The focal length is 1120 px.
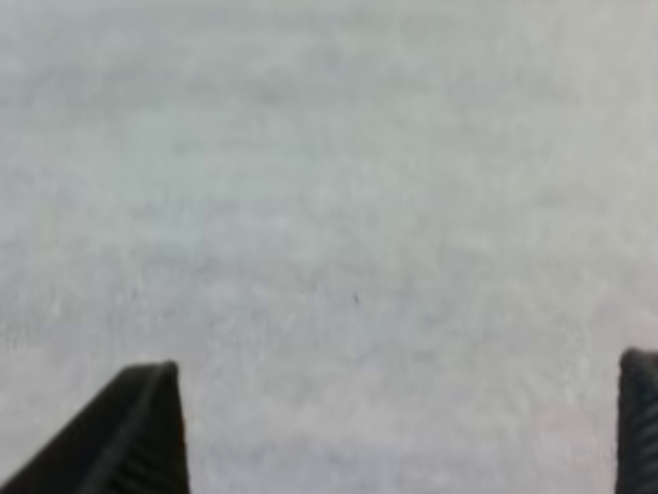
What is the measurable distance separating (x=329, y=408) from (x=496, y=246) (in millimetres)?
106

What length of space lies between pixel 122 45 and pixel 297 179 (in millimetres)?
161

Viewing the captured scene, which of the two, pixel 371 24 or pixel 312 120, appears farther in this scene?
pixel 371 24

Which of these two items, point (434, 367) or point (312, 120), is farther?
point (312, 120)

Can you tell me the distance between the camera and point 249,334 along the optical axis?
1.466ft

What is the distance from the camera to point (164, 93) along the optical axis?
1.884ft

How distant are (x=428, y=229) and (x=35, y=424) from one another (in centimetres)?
17.8

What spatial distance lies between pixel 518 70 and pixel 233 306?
200mm

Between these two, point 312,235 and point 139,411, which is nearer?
point 139,411

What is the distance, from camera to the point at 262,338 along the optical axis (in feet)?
1.458

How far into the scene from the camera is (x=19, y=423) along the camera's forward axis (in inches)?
16.76

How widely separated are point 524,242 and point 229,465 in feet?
0.512

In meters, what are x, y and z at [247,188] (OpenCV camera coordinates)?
(-0.037, -0.027, 0.512)

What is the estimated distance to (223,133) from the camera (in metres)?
0.544

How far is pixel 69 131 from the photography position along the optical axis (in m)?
0.558

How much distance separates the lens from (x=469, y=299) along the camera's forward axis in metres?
0.448

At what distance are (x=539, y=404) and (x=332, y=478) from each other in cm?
7.9

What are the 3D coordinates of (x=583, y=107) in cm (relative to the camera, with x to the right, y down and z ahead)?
(12.1, -6.6, 53.0)

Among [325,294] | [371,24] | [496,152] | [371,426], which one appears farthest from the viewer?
[371,24]

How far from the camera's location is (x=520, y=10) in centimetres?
59.7

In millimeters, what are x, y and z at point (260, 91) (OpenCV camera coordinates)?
(-35, -79, 567)

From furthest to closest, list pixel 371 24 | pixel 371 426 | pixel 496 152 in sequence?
pixel 371 24 > pixel 496 152 > pixel 371 426

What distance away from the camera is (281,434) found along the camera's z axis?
409mm
